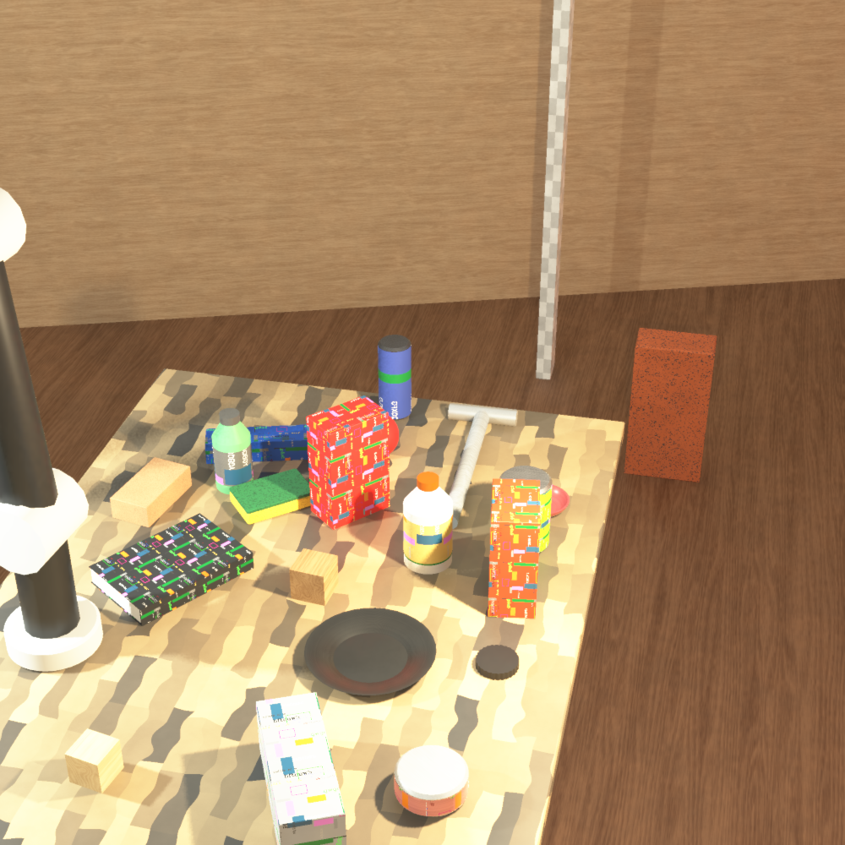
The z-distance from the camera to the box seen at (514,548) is 6.1 feet.
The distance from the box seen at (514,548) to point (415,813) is 1.3 feet.
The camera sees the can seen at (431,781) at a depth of 5.4 feet.
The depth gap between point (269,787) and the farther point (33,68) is 8.2 feet.
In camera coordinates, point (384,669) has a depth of 6.0 feet.
